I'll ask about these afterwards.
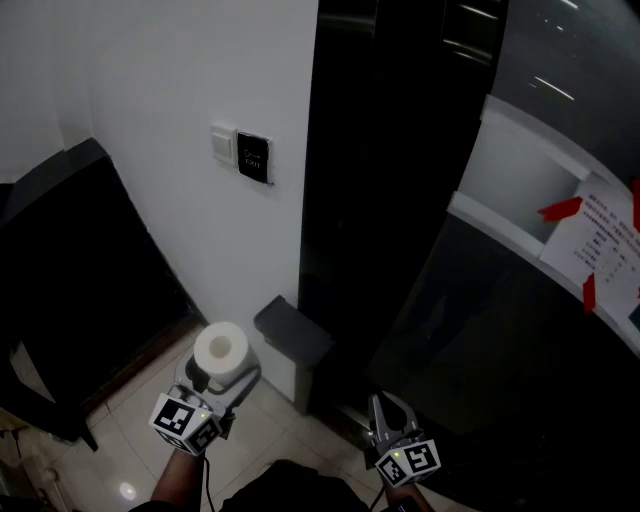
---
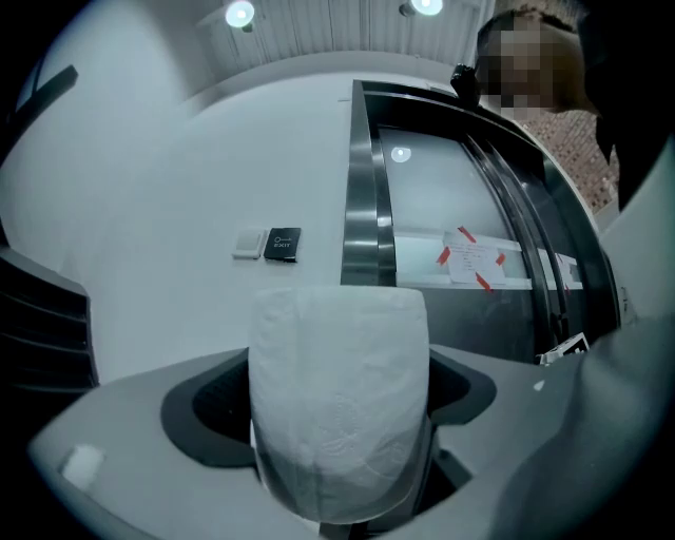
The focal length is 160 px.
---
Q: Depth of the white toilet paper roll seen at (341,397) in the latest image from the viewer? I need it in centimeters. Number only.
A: 6.3
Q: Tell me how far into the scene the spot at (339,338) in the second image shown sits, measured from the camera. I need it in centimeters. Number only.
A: 7.1
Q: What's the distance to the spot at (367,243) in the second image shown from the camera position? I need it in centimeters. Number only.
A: 33.2
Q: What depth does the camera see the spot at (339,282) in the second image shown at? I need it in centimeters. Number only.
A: 35.2
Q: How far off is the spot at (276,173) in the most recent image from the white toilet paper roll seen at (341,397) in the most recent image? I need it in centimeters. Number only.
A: 61.8
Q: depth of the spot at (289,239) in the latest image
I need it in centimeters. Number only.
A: 38.5
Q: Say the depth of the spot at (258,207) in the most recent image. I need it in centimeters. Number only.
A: 44.1
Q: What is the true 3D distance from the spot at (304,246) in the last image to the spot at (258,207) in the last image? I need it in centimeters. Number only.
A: 21.2
